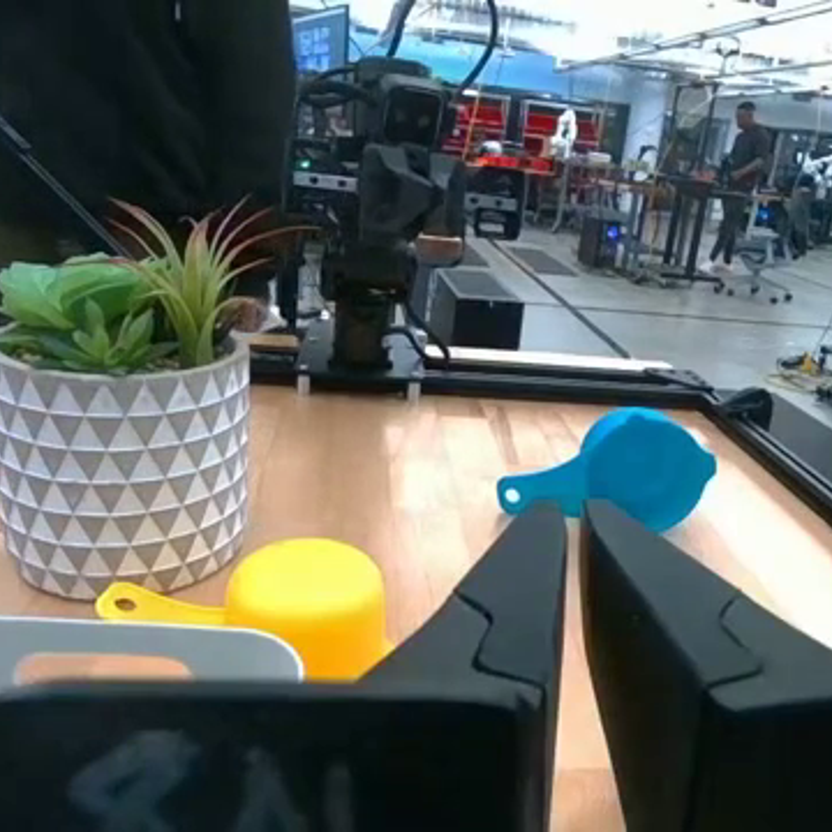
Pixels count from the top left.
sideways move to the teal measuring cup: right: 8 cm
